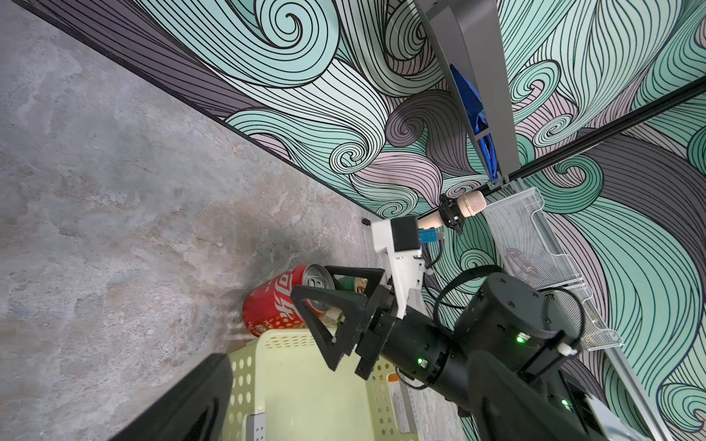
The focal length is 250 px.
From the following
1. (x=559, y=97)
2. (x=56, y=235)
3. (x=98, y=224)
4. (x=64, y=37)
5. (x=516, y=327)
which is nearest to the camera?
(x=516, y=327)

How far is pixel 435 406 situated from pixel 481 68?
0.707 m

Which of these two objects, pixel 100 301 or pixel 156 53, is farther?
pixel 156 53

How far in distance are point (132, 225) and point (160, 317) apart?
0.098 metres

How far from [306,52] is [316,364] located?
466 mm

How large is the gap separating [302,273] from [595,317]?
2.421ft

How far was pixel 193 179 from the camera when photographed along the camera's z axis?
0.344 metres

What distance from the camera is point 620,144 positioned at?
706 millimetres

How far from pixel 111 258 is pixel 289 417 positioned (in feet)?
0.869

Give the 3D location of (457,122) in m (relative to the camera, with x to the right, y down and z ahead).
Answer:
(0.268, -0.235, 0.606)

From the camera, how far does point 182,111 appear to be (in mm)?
372

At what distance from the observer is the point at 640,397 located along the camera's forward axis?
1.845 ft

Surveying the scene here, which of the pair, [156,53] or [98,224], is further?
[156,53]

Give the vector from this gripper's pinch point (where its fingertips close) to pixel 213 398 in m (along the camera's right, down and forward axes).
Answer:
(-0.046, 0.004, -0.012)

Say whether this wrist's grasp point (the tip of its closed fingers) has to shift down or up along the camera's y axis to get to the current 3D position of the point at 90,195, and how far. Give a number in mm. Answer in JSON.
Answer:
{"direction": "up", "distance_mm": 78}

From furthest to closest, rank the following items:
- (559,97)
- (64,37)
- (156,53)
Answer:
(559,97)
(156,53)
(64,37)

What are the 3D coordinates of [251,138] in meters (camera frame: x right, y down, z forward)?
(-0.198, -0.165, 0.504)

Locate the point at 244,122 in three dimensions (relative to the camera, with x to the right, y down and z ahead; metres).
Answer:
(-0.200, -0.185, 0.474)

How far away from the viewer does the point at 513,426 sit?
71mm

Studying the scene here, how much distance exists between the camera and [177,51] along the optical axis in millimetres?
357

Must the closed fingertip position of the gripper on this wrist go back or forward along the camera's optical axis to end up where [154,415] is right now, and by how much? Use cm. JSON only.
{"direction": "back", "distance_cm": 3.1}

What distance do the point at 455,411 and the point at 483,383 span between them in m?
0.818

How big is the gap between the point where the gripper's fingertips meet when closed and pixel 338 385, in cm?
36.1

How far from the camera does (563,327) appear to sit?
0.660ft

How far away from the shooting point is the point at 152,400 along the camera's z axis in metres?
0.225

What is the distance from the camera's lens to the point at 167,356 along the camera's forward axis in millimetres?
246

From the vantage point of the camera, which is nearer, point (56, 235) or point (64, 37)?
point (56, 235)
